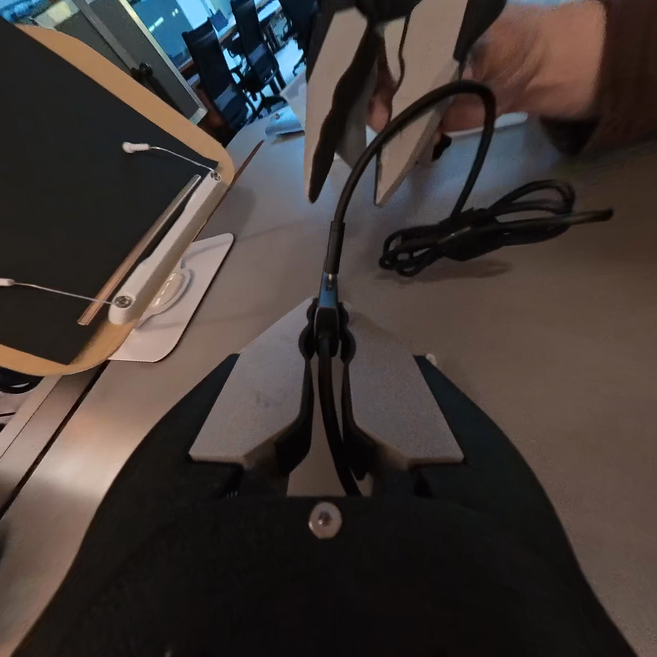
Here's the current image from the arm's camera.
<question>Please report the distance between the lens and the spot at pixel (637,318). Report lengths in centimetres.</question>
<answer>It's 15.5 centimetres away.</answer>
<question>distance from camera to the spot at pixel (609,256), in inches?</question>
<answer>7.0 inches.</answer>
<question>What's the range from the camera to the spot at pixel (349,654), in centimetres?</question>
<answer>Roughly 3.7 centimetres from the viewpoint.</answer>
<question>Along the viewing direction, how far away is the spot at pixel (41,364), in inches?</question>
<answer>It's roughly 8.6 inches from the lens.</answer>
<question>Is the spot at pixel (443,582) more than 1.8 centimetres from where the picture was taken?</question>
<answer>yes</answer>
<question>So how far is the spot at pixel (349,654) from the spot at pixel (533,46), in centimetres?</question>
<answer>I'd say 28.4 centimetres.</answer>
